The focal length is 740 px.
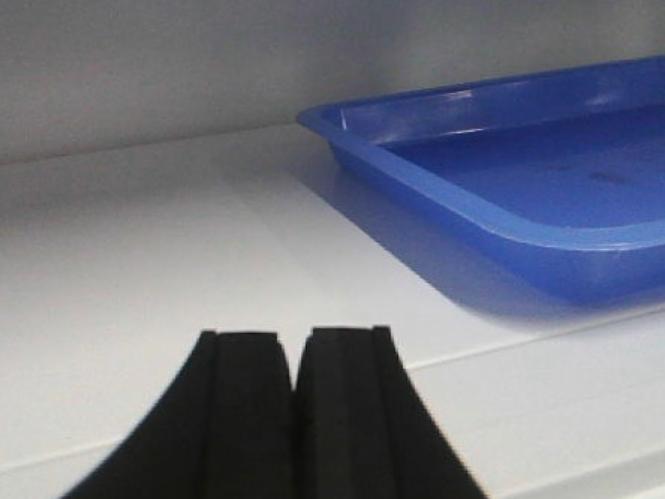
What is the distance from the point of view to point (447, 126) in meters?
0.47

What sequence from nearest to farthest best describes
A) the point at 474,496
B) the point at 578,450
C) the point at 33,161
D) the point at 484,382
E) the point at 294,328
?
the point at 474,496 → the point at 578,450 → the point at 484,382 → the point at 294,328 → the point at 33,161

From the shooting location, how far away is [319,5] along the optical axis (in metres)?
0.54

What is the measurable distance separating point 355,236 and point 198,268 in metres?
0.07

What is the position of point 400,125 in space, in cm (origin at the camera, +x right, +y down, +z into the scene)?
(4.3, -7.8, 46.0)

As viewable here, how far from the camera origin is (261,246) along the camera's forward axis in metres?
0.32

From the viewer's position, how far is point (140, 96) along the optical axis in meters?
0.52

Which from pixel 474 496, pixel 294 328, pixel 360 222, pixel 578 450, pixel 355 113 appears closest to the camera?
pixel 474 496

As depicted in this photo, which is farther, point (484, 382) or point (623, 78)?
point (623, 78)

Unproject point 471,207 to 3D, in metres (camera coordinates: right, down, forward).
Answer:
(0.049, -0.015, 0.266)

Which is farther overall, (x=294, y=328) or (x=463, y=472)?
(x=294, y=328)

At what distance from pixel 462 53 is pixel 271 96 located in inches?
6.39

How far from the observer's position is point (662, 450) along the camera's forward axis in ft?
0.61

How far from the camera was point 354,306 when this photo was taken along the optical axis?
264 millimetres

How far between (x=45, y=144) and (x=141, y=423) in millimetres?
464

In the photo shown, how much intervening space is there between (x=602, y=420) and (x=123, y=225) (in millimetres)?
246

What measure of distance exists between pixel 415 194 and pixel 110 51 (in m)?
0.29

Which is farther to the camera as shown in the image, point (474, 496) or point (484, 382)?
point (484, 382)

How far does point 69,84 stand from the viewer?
0.50 metres

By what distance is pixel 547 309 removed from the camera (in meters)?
0.25

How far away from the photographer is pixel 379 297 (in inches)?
10.60

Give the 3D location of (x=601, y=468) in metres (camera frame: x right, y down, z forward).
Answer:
(0.062, 0.051, 0.182)

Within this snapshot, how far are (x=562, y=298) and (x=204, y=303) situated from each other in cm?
12.6
